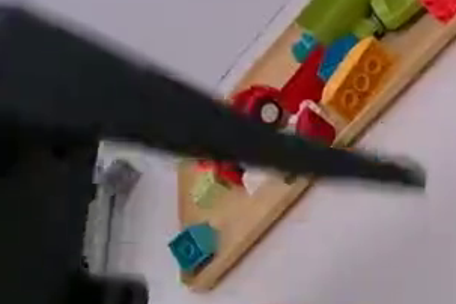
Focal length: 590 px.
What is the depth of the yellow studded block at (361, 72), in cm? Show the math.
Actual size ~ 6.1 cm
Edge pixels: (335, 110), (380, 46)
Size in pixels = sqrt((380 - 335)**2 + (110 - 46)**2) = 78 px
Distance = focal length * actual size / size in pixels = 590 * 6.1 / 78 = 46.1 cm
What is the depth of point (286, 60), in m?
0.643
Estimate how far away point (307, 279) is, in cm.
40.2
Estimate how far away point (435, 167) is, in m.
0.366
